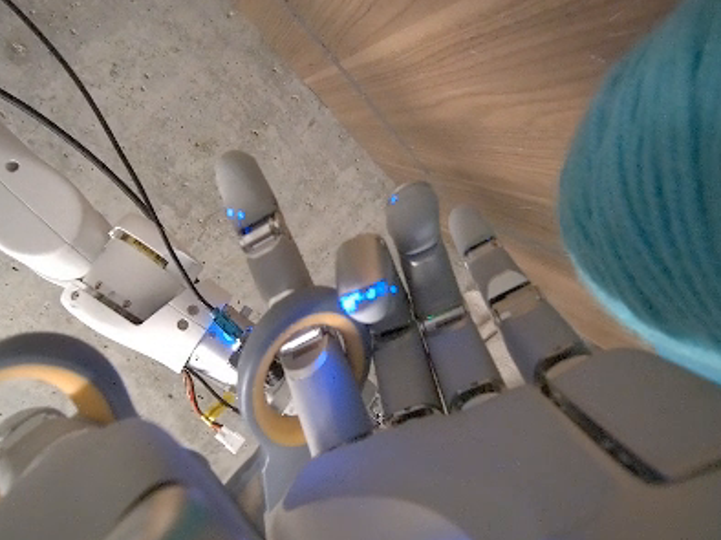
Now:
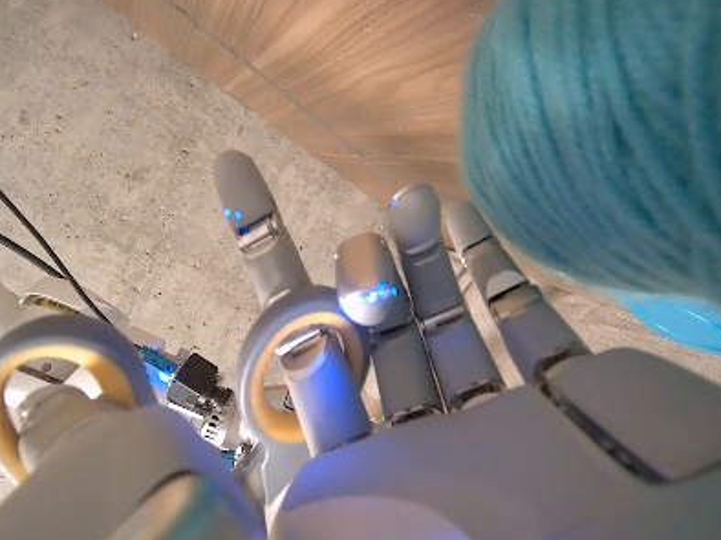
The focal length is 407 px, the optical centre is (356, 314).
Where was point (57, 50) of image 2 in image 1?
[158, 14]
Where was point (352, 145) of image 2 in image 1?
[419, 160]
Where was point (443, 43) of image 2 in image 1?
[550, 78]
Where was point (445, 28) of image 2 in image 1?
[557, 64]
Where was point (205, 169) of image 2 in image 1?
[270, 153]
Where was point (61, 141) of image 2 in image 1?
[143, 100]
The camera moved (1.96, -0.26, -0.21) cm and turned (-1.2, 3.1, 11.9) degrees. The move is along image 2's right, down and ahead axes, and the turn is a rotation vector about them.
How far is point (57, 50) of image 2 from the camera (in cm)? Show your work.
In image 1: (158, 14)
Lens distortion: small, but non-square pixels can throw off triangulation
Depth by eye: about 57.3 cm
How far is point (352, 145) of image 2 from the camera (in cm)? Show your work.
In image 1: (419, 160)
Lens distortion: small, but non-square pixels can throw off triangulation
Depth by eye: about 54.9 cm
